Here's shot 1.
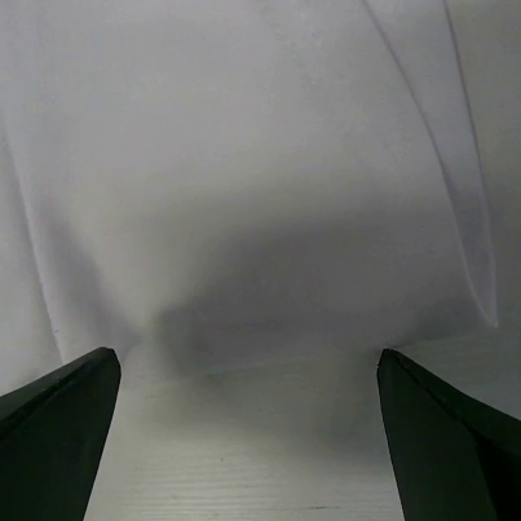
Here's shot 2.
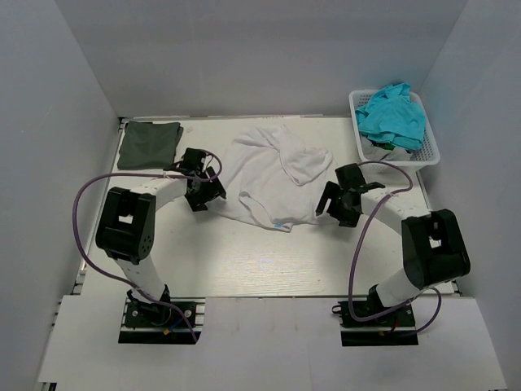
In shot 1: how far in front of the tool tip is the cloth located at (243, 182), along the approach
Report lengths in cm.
2.7 cm
